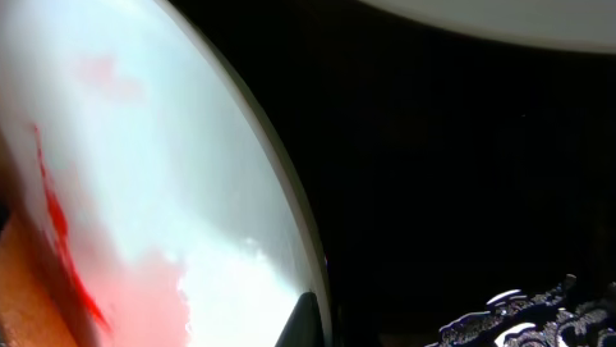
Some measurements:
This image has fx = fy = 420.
| pixel <116, 185> vs pixel <450, 36> farther | Pixel <116, 185>. |
| depth offset pixel <54, 217> relative to pixel <311, 283> | 2.6 centimetres. |
| pixel <189, 186> / pixel <450, 36> distance | 6.6 centimetres. |
| sensor-to-pixel <184, 105> distance | 9.4 centimetres. |
| Euclidean pixel <148, 5>–pixel <116, 185> | 4.5 centimetres. |
| measured depth of pixel <148, 5> | 8.9 centimetres. |
